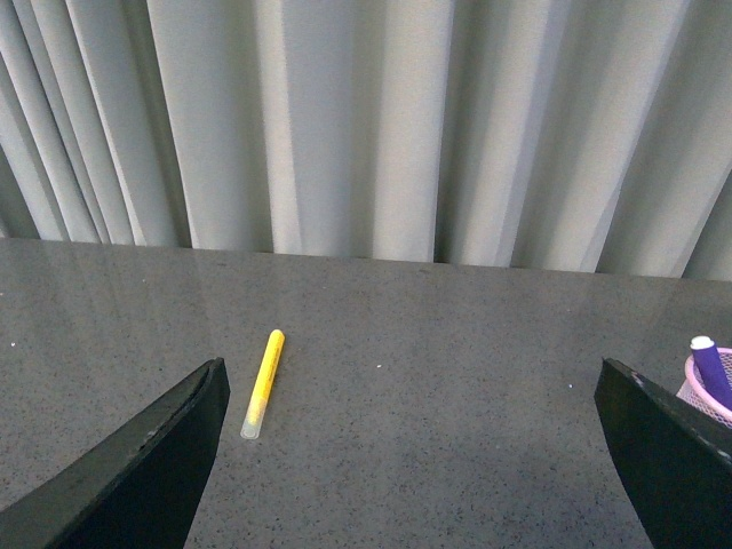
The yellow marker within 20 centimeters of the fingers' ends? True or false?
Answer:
false
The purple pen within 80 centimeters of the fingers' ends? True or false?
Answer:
true
